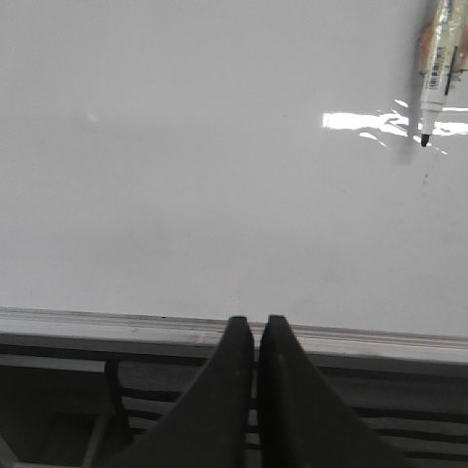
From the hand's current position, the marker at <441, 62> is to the right.
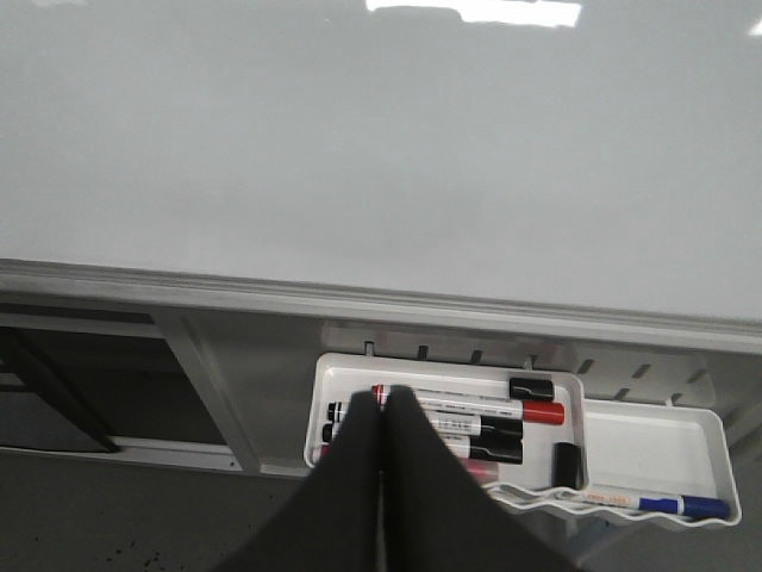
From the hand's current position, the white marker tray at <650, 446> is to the right.
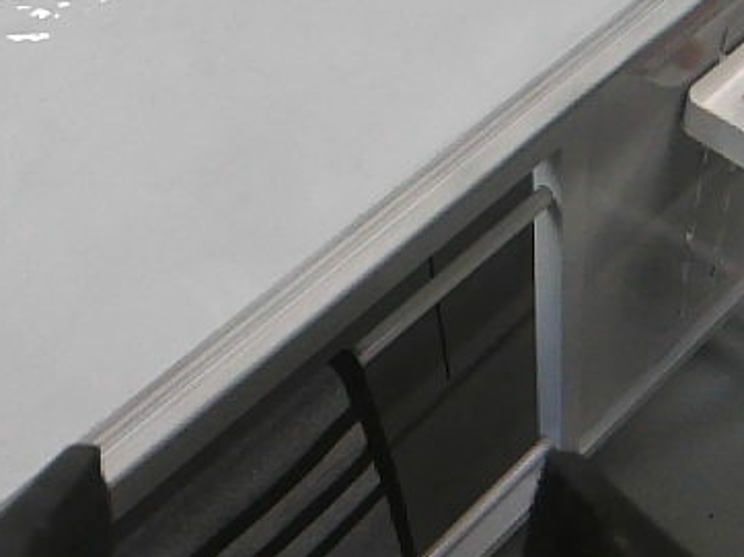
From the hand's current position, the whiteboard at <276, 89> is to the left.
